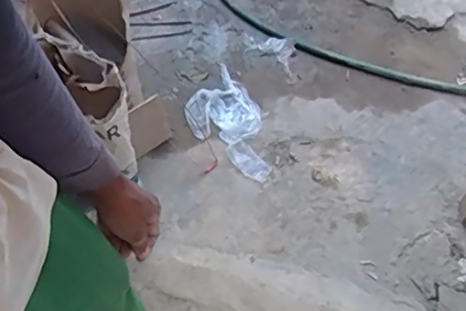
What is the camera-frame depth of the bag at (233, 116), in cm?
168.3
